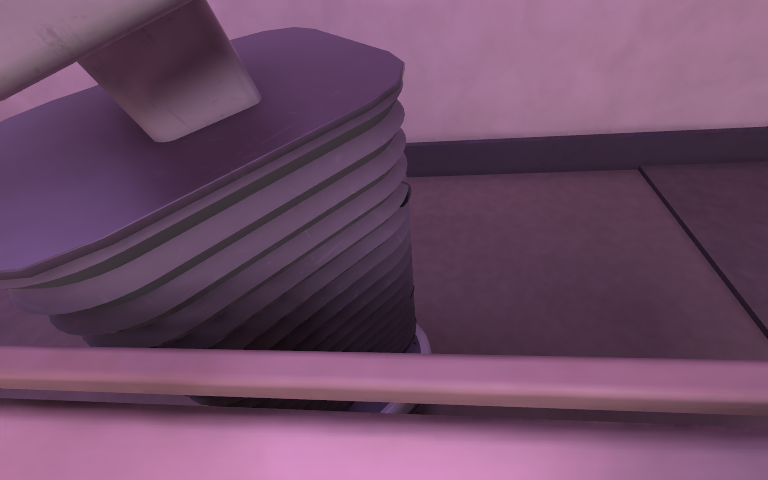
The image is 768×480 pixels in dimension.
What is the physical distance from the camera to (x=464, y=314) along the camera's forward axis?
1.119m

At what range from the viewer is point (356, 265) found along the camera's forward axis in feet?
1.514

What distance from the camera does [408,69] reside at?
50.95 inches

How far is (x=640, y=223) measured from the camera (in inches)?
52.01

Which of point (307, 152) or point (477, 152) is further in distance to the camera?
point (477, 152)

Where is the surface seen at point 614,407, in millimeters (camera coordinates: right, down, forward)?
(102, 74, 144)

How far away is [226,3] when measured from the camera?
1.162 meters

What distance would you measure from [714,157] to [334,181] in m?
1.942

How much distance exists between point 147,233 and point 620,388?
300mm

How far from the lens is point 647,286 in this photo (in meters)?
1.130

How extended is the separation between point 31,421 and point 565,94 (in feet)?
5.385

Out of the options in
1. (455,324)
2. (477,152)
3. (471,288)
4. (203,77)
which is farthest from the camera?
(477,152)

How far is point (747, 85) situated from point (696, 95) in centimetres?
16.8

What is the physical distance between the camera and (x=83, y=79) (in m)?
1.399

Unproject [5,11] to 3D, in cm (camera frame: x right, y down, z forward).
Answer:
(-16.0, -9.7, 13.7)

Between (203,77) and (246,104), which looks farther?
(246,104)

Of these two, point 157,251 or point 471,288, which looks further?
point 471,288

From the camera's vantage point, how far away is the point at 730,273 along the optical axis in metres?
1.114

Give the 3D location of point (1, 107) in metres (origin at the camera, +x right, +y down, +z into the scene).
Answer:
(-1.793, -0.621, 1.521)

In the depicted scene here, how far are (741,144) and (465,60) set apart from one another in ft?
4.225

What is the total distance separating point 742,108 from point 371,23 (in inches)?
60.87

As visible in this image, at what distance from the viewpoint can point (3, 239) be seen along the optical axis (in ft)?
0.744

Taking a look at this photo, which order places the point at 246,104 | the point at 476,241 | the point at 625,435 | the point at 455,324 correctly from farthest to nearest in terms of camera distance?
the point at 476,241
the point at 455,324
the point at 246,104
the point at 625,435
